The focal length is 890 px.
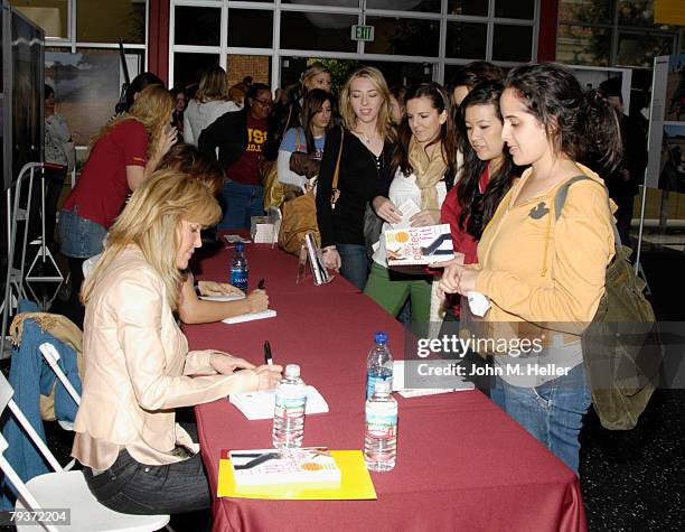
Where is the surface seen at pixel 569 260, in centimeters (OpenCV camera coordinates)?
(55, -1, 217)

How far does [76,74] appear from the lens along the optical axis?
36.7 ft

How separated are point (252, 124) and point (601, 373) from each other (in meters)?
4.74

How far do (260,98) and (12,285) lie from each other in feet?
7.54

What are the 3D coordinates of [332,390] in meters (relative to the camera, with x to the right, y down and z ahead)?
(-0.03, 0.34, 2.47)

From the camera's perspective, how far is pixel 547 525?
75.4 inches

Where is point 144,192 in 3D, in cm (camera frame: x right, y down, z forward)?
(-54, -20, 243)

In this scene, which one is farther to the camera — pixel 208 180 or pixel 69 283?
pixel 69 283

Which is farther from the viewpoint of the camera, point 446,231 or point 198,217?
point 446,231

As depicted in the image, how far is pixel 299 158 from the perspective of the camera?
18.1 ft

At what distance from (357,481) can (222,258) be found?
9.46 feet

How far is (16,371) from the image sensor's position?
285cm

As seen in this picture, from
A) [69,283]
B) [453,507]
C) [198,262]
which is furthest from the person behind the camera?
[69,283]

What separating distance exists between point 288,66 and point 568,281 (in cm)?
1011

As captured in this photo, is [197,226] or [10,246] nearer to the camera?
[197,226]

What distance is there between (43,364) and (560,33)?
11290mm

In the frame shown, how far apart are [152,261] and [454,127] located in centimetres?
191

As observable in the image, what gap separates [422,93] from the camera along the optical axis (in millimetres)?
3986

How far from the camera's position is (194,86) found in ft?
29.0

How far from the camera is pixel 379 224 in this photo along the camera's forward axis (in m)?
4.33

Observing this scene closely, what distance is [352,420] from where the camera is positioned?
2.23m

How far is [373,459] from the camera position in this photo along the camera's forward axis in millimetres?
1939

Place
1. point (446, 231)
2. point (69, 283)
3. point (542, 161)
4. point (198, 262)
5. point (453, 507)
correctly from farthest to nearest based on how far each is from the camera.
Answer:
point (69, 283) > point (198, 262) > point (446, 231) > point (542, 161) > point (453, 507)
